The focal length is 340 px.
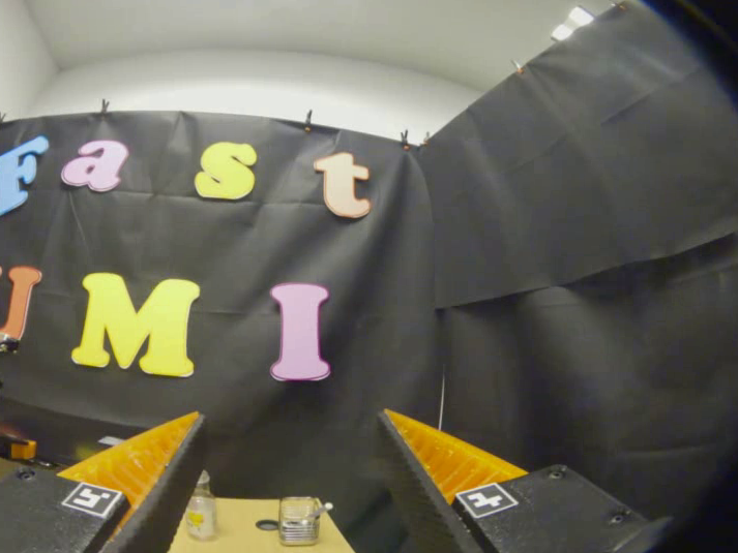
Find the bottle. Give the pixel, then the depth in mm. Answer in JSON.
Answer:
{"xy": [201, 508], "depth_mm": 390}

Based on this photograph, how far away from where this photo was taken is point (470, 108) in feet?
3.428

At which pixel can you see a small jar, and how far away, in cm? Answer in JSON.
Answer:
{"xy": [298, 519], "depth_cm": 45.4}

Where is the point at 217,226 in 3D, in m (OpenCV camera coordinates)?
(-0.431, -0.169, 0.881)

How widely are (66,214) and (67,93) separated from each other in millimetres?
1579

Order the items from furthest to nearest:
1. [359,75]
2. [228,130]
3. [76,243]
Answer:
[359,75] > [228,130] > [76,243]

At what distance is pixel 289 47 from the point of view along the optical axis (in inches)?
70.37

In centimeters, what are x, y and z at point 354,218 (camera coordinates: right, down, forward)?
(-4.2, -21.1, 105.9)

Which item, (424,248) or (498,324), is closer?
(498,324)

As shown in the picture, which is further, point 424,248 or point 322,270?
point 424,248

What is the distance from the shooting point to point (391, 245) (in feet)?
3.521

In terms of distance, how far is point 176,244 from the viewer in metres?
0.816

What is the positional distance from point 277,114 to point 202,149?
0.374 meters

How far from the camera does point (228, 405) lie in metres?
0.741

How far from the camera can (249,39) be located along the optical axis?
1.640 meters

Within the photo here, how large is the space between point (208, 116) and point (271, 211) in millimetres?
536

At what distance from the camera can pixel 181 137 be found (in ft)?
3.046

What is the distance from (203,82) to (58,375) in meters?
1.893

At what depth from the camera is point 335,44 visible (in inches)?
72.18
